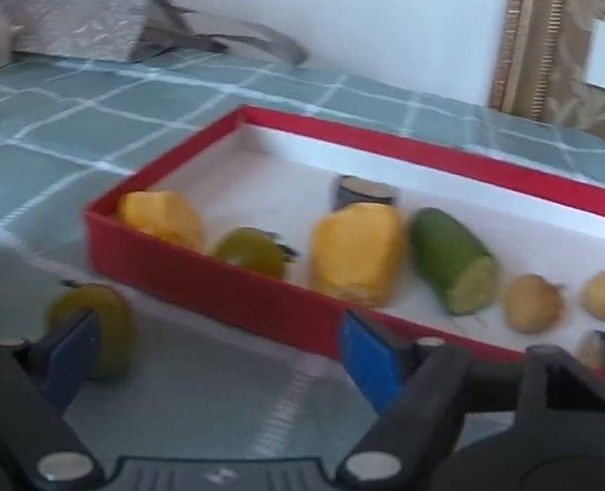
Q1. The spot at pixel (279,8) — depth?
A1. ~0.786 metres.

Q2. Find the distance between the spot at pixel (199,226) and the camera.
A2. ~0.265 metres.

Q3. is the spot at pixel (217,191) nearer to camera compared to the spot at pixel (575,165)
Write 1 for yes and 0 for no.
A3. 1

